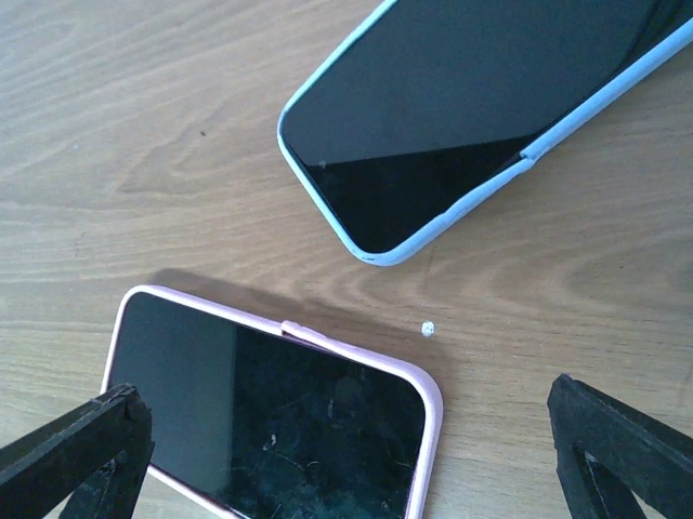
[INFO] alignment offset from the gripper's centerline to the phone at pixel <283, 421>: 24 mm to the left, then 47 mm down
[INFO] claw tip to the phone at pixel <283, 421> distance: 66 mm
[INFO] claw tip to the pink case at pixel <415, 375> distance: 43 mm
